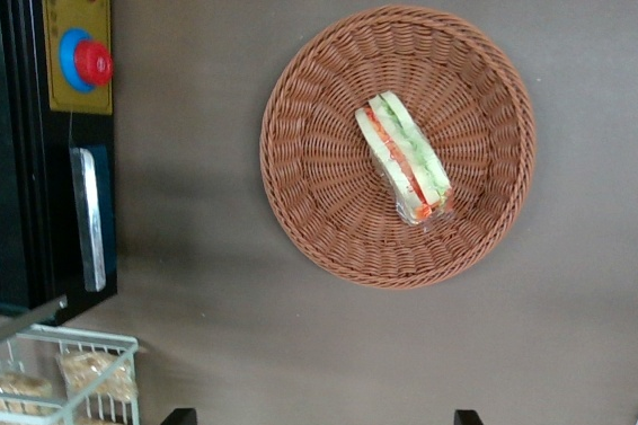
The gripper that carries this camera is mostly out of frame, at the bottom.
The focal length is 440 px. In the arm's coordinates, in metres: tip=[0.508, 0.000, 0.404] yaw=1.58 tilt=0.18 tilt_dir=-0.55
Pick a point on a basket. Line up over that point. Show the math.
Basket: at (462, 90)
Spot straight below the gripper: (380, 217)
Error right in the picture ≈ 0.090 m
Error up in the picture ≈ 0.141 m
Picture right, in the arm's axes = (cos(yaw), sin(yaw)) = (cos(1.58), sin(1.58)) = (-0.009, 1.000)
Picture up, in the arm's axes = (-sin(yaw), cos(yaw)) = (-1.000, -0.009)
Move = error right · picture right + error up · picture up = 0.090 · (-0.009, 1.000) + 0.141 · (-1.000, -0.009) = (-0.142, 0.089) m
Target = tip + move = (0.508, 0.000) + (-0.142, 0.089) = (0.366, 0.089) m
Distance to move = √((-0.142)² + 0.089²) = 0.168 m
Lined up already (within 0.02 m)? 0.168 ≥ 0.02, so no
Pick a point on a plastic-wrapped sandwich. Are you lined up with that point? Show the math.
Plastic-wrapped sandwich: at (405, 155)
Spot straight below the gripper: (380, 217)
Error right in the picture ≈ 0.028 m
Error up in the picture ≈ 0.078 m
Picture right, in the arm's axes = (cos(yaw), sin(yaw)) = (cos(1.58), sin(1.58)) = (-0.009, 1.000)
Picture up, in the arm's axes = (-sin(yaw), cos(yaw)) = (-1.000, -0.009)
Move = error right · picture right + error up · picture up = 0.028 · (-0.009, 1.000) + 0.078 · (-1.000, -0.009) = (-0.078, 0.027) m
Target = tip + move = (0.508, 0.000) + (-0.078, 0.027) = (0.430, 0.027) m
Distance to move = √((-0.078)² + 0.027²) = 0.083 m
Lined up (within 0.02 m)? 0.083 ≥ 0.02, so no
